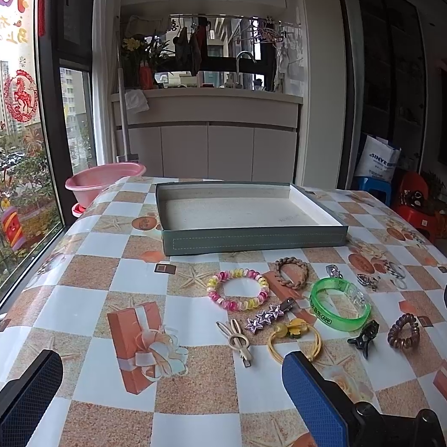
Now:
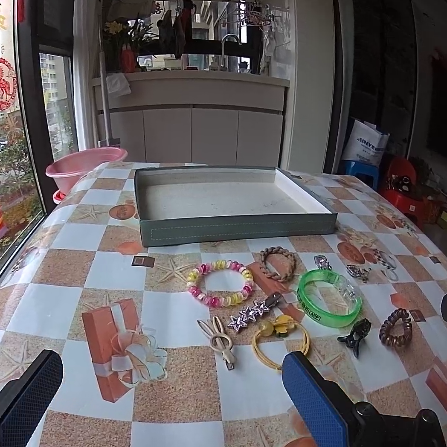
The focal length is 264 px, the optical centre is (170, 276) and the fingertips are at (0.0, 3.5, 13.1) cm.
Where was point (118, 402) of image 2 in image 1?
[141, 394]
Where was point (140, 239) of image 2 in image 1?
[162, 249]
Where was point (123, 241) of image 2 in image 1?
[145, 250]
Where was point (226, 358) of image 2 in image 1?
[244, 356]
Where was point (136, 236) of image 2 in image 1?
[158, 246]
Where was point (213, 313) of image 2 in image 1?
[231, 316]
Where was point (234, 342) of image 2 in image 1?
[251, 342]
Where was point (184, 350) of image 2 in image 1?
[205, 349]
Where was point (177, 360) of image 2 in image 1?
[198, 358]
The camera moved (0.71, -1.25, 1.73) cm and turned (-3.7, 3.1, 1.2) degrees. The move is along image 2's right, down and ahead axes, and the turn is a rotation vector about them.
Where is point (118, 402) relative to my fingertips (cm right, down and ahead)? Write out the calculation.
Same point in image 1: (141, 394)
Lens distortion: too large to triangulate
Estimated depth ≈ 17.1 cm
Right of the camera ≈ -3.7 cm
Down from the camera ≈ 9.1 cm
From the fingertips = (right, down, depth) − fingertips = (-3.7, 9.1, 17.1) − (0.0, 3.5, 13.1) = (-3.7, 5.6, 4.0) cm
Would the fingertips close on that exact spot? no
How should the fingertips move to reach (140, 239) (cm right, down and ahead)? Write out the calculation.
Same point in image 1: (162, 249)
Lens distortion: small
Corrected for the turn = (162, 249) rotated by (3.7, -3.1, -1.2) degrees = (147, 232)
Parallax in x = 147 − 140 = 7 px, too small to triangulate
Estimated depth ≈ 33.5 cm
Right of the camera = (x − centre x) × depth / focal length = (140 − 170) × 33.5 / 264 = -3.8 cm
Down from the camera = (y − centre y) × depth / focal length = (239 − 276) × 33.5 / 264 = -4.7 cm
From the fingertips = (right, down, depth) − fingertips = (-3.8, -4.7, 33.5) − (0.0, 3.5, 13.1) = (-3.8, -8.2, 20.4) cm
Would the fingertips close on that exact spot? no
